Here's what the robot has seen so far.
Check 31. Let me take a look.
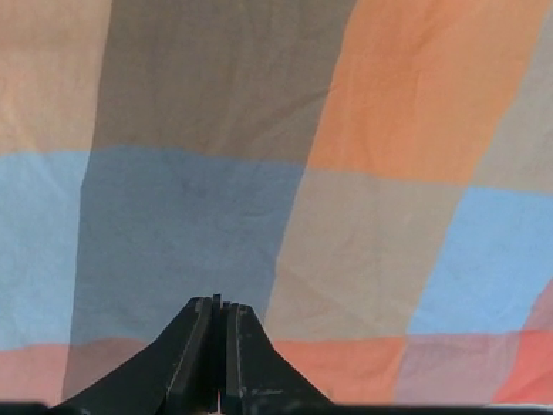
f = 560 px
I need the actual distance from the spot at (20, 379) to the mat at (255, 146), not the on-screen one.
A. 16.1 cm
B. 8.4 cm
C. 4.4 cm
A. 16.1 cm
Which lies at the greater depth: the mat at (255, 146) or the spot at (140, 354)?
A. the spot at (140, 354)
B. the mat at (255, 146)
B. the mat at (255, 146)
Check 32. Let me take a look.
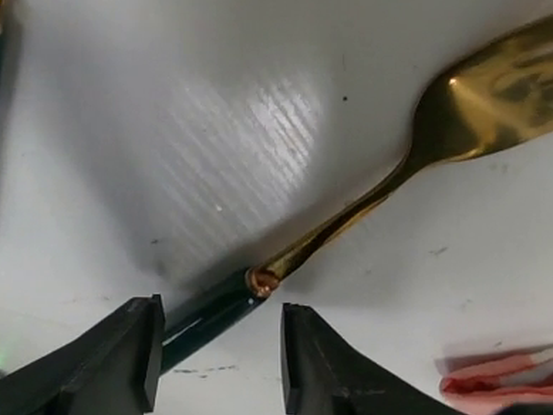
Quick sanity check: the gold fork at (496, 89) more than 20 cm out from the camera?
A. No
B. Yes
A. No
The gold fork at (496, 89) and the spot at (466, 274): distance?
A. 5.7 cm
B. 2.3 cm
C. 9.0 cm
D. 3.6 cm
A. 5.7 cm
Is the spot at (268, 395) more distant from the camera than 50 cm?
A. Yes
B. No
B. No
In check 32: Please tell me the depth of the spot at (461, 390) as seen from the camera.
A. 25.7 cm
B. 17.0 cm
B. 17.0 cm
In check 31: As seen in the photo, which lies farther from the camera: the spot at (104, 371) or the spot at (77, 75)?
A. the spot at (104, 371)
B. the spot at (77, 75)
A. the spot at (104, 371)
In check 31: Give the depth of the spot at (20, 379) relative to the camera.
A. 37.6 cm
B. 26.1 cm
B. 26.1 cm
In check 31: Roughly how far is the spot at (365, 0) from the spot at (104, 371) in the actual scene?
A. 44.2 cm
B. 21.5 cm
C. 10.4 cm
B. 21.5 cm
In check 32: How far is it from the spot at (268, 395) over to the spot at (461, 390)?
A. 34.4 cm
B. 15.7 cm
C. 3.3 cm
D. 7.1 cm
D. 7.1 cm
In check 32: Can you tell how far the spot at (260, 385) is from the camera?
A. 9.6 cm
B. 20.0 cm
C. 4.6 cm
B. 20.0 cm
